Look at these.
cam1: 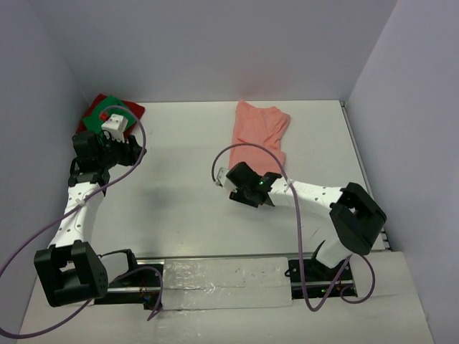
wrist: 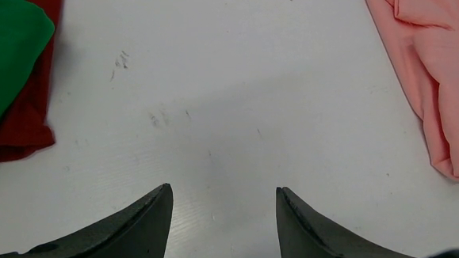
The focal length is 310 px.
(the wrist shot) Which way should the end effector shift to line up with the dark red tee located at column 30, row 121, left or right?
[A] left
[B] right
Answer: [A] left
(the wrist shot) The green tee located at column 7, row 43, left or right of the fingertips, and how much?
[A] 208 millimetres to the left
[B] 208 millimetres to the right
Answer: [A] 208 millimetres to the left
